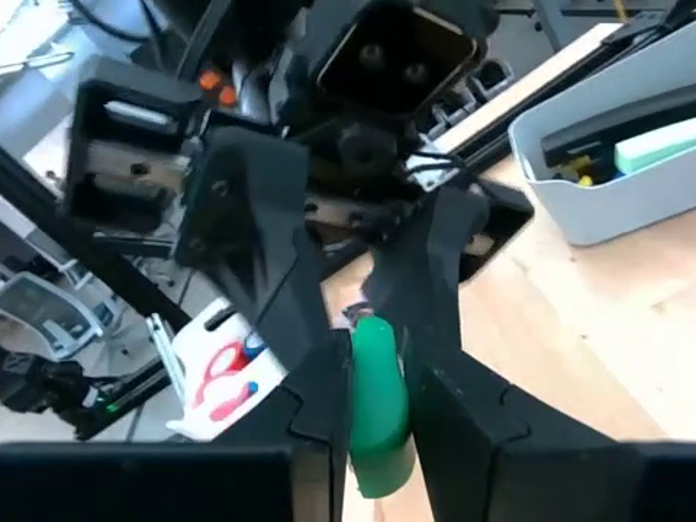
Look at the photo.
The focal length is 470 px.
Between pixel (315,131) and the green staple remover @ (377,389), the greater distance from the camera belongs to pixel (315,131).
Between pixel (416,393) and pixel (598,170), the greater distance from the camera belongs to pixel (598,170).
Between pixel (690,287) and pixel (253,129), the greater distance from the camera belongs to pixel (690,287).
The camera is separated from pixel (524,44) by 117.1 inches.
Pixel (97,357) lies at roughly 130.0 inches from the camera.
